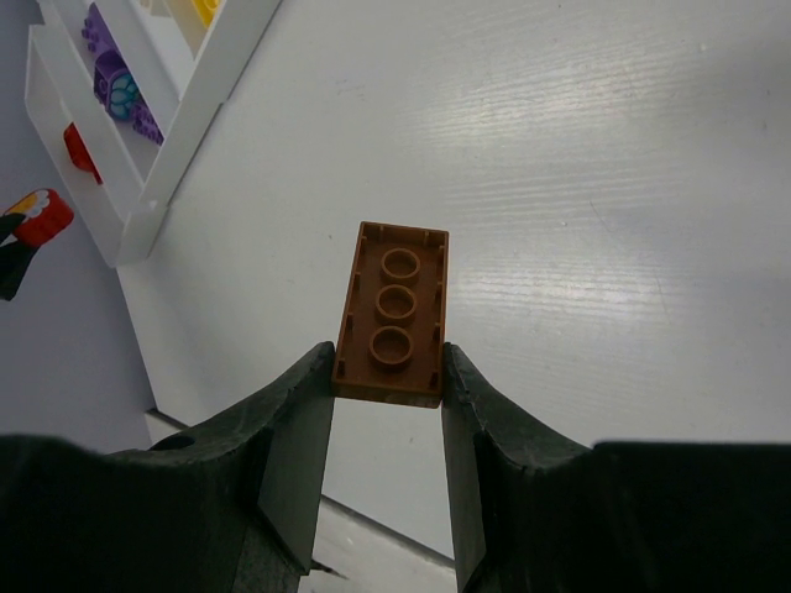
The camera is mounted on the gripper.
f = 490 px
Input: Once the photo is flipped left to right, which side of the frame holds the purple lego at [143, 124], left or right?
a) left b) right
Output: b
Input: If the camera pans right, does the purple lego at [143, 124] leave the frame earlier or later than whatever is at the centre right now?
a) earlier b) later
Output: a
